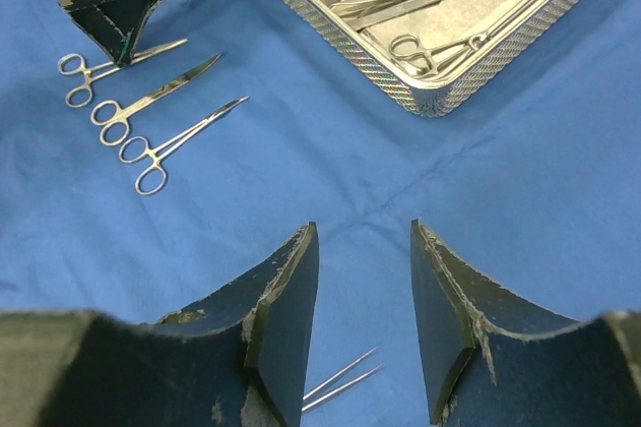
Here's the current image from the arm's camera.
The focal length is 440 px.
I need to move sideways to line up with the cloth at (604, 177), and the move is 18.5cm to the right.
